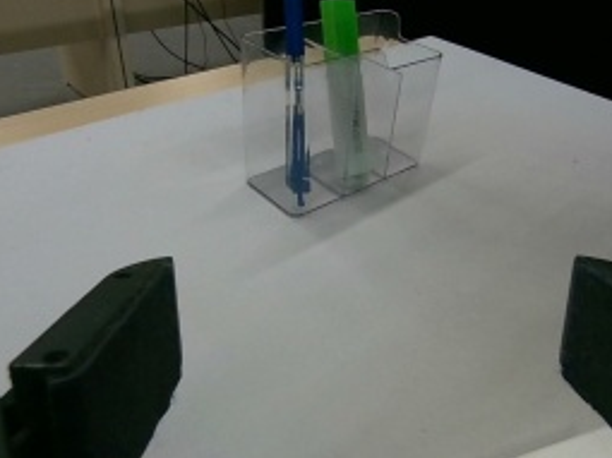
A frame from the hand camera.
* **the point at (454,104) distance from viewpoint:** 0.51 m
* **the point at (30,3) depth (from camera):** 1.49 m
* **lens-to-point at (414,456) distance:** 0.21 m
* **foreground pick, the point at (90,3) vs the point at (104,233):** the point at (104,233)
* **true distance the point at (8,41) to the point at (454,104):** 1.46 m
